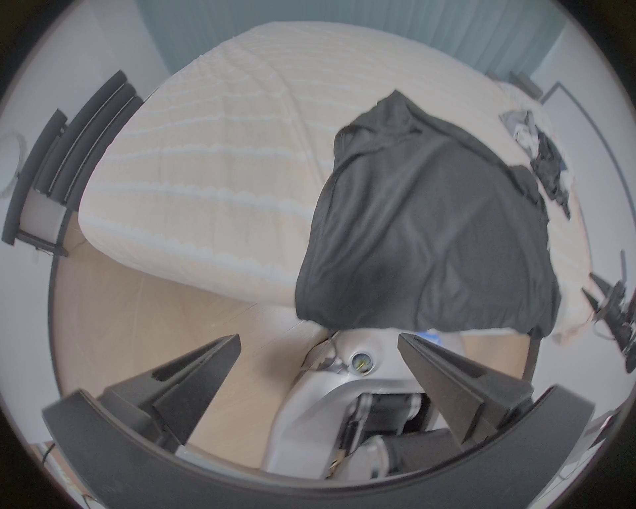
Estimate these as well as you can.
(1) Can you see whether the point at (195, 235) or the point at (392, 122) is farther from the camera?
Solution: point at (392, 122)
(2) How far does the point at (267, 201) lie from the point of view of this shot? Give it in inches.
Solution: 8
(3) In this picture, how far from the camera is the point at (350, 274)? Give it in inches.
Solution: 7
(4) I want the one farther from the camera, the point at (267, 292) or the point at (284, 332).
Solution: point at (284, 332)
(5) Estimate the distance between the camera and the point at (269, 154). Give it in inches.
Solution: 8
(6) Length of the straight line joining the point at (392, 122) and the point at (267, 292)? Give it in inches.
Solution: 13
